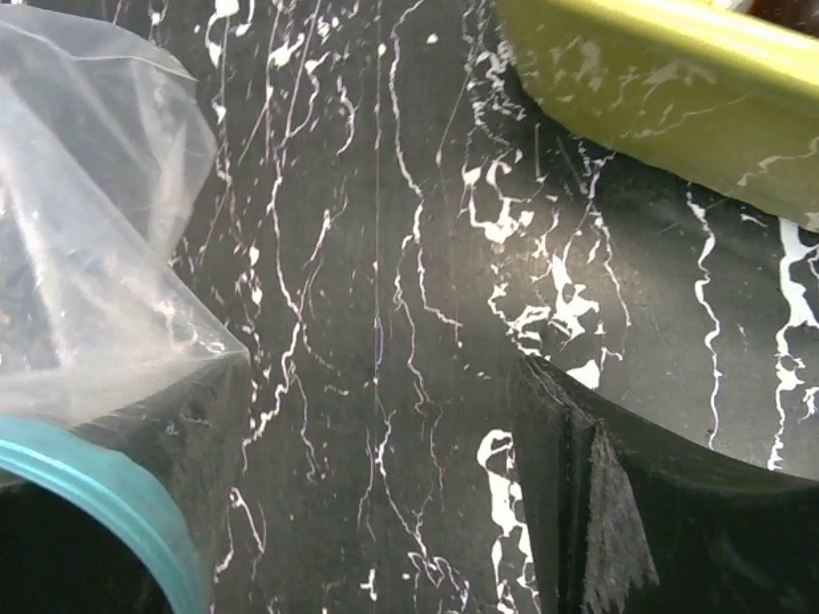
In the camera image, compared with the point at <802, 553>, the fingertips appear higher.
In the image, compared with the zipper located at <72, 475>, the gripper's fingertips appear higher.
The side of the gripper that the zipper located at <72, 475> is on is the left.
